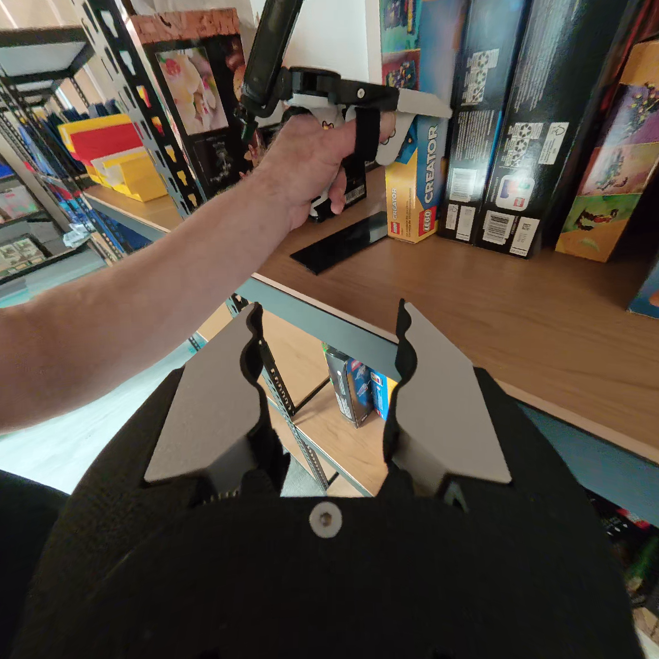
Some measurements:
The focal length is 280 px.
depth to the spot at pixel (67, 392): 23.4 cm
depth to the flat black slab located at (338, 246): 37.6 cm
depth to the spot at pixel (144, 274): 23.7 cm
depth to the spot at pixel (5, 153): 382.9 cm
depth to the spot at pixel (437, 382): 8.4 cm
depth to the spot at pixel (11, 291): 380.4 cm
spatial distance the spot at pixel (67, 392) to the flat black slab located at (338, 246): 32.1 cm
